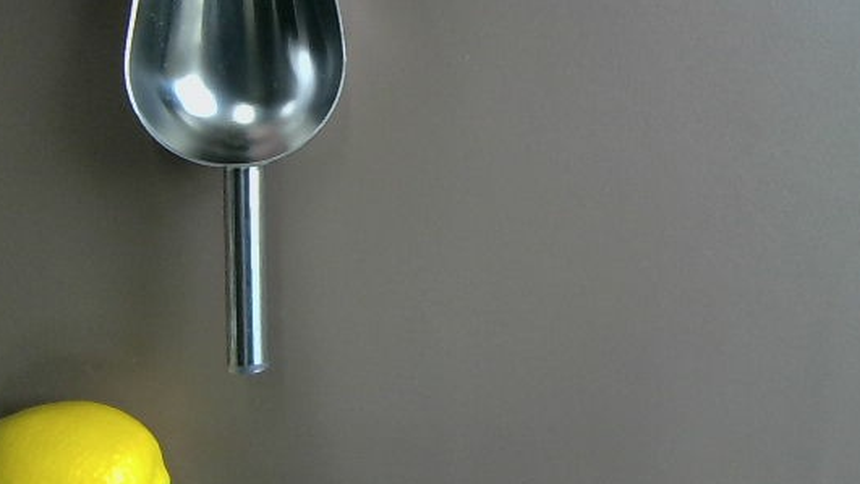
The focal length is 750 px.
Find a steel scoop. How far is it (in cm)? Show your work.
Pixel: (237, 10)
Edges: (138, 118), (327, 118)
Span in the image = 327 - 138 = 189 px
Real span ~ 8.3 cm
Distance = focal length * real span / span in the image = 750 * 8.3 / 189 = 32.9 cm
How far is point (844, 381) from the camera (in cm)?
44.2
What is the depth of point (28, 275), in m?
0.382
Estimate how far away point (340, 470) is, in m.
0.414
